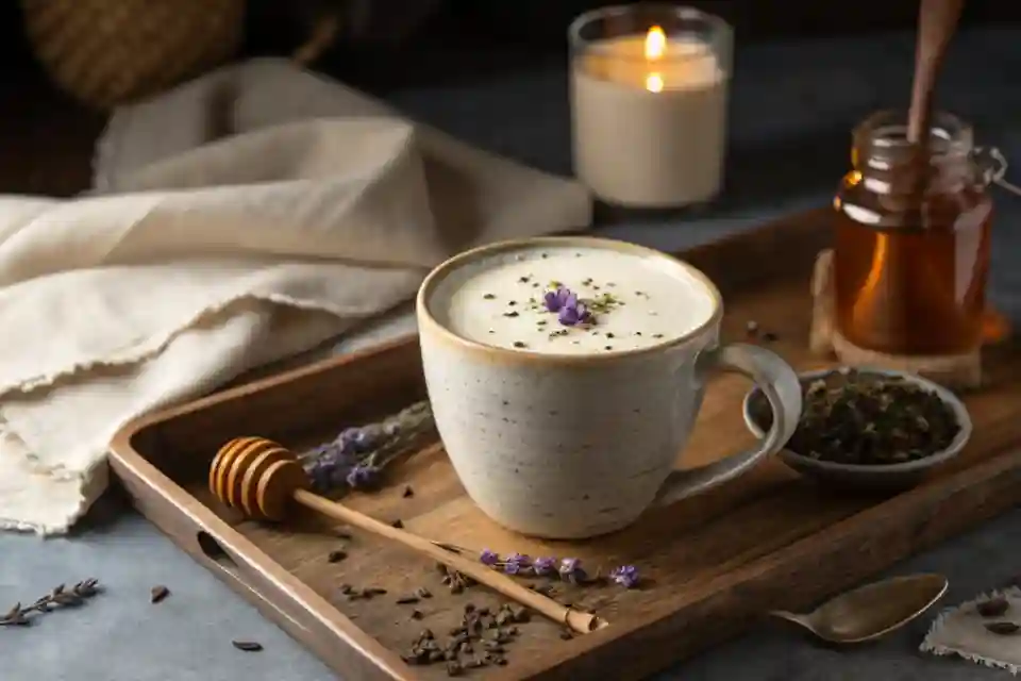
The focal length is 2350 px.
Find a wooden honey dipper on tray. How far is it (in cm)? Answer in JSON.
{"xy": [286, 485], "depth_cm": 85.5}
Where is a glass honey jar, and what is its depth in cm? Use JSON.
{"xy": [911, 239], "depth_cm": 95.1}
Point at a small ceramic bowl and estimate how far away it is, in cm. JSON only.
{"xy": [865, 471], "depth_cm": 85.3}
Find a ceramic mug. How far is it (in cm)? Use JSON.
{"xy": [585, 413], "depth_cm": 79.8}
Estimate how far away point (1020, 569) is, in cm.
83.2
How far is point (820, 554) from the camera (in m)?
0.803
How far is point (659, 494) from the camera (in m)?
0.845
